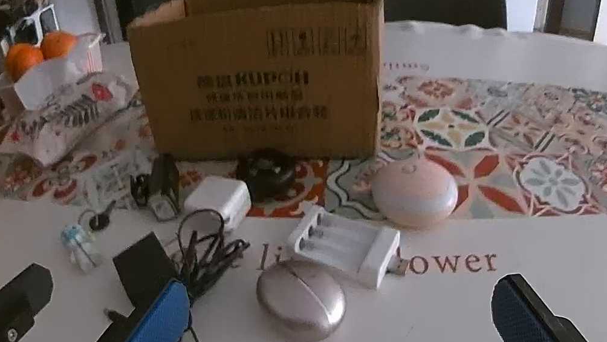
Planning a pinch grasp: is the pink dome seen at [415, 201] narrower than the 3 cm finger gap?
Nope.

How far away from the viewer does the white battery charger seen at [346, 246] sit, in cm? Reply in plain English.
The white battery charger seen at [346, 246] sits 27.5 cm from the camera.

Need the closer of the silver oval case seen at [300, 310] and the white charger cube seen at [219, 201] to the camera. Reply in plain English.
When the silver oval case seen at [300, 310] and the white charger cube seen at [219, 201] are compared by distance to the camera, the closer is the silver oval case.

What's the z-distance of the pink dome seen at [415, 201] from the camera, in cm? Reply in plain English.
From the lens, the pink dome seen at [415, 201] is about 28.3 cm away.

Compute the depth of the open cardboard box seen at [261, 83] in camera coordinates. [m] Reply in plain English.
The camera is separated from the open cardboard box seen at [261, 83] by 0.314 m.

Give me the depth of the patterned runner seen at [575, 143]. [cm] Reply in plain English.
The depth of the patterned runner seen at [575, 143] is 38.8 cm.

